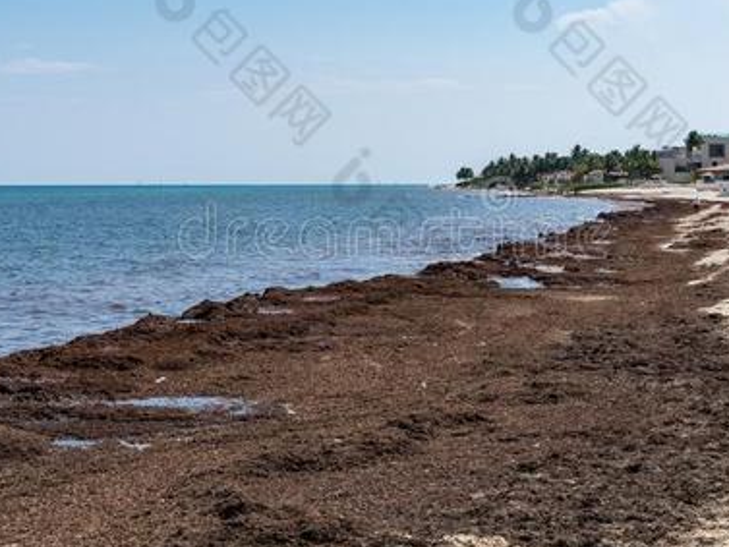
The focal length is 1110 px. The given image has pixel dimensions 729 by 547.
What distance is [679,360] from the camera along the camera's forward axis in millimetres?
13461

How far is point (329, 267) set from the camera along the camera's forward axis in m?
37.6

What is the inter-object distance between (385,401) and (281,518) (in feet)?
16.4

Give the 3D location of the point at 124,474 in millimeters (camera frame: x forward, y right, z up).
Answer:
(9251, -1958, -1642)

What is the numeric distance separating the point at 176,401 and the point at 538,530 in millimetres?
6940

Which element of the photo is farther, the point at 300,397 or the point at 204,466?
the point at 300,397

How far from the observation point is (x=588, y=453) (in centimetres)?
871

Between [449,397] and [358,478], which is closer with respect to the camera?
[358,478]

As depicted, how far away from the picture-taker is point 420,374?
14110 mm

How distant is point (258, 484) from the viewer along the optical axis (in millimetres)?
8311

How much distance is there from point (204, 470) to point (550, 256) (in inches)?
1125

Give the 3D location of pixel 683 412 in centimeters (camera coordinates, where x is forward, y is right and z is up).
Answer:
(1024, 296, -129)

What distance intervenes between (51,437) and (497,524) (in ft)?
18.6

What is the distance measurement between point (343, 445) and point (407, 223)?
2760 inches

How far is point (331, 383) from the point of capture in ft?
44.8

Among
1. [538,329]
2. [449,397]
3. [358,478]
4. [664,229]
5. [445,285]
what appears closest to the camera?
[358,478]

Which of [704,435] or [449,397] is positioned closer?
[704,435]

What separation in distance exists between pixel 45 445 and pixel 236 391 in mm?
3124

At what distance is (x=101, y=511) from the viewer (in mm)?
8072

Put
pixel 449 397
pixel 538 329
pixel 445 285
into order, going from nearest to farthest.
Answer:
1. pixel 449 397
2. pixel 538 329
3. pixel 445 285

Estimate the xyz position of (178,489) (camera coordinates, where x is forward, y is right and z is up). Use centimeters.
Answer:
(837, -137, -160)

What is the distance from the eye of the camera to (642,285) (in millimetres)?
25738

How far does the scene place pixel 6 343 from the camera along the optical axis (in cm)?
2028
